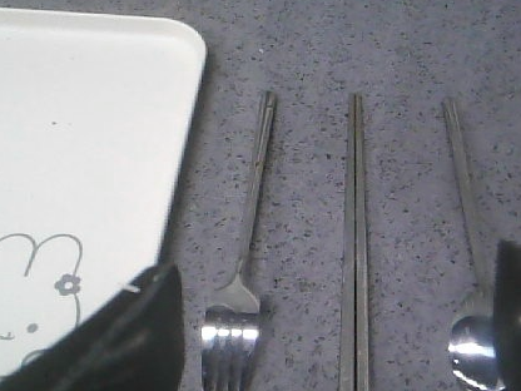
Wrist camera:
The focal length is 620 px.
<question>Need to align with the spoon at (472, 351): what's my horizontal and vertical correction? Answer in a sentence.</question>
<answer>Move the gripper 0.061 meters to the right and 0.119 meters down.</answer>
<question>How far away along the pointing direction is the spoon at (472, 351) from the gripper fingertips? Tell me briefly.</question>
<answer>Looks like 0.132 meters.</answer>
